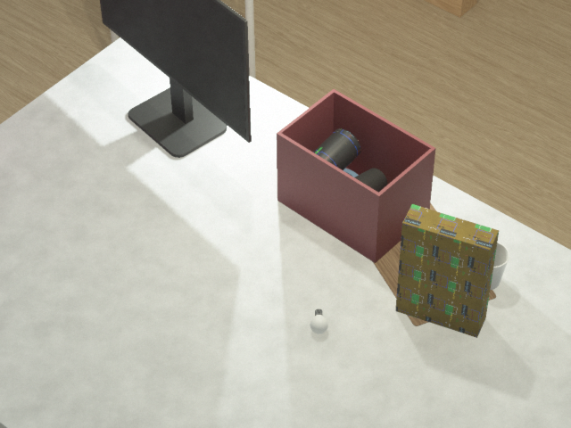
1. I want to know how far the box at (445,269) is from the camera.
2.99 m.
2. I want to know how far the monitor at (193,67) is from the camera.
3.35 m.
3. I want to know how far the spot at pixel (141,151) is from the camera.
3.51 m.
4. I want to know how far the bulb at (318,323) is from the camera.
3.09 m.
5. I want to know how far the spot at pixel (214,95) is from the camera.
3.34 m.
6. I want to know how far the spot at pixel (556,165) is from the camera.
4.66 m.
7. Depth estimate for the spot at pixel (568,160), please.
4.67 m, roughly.
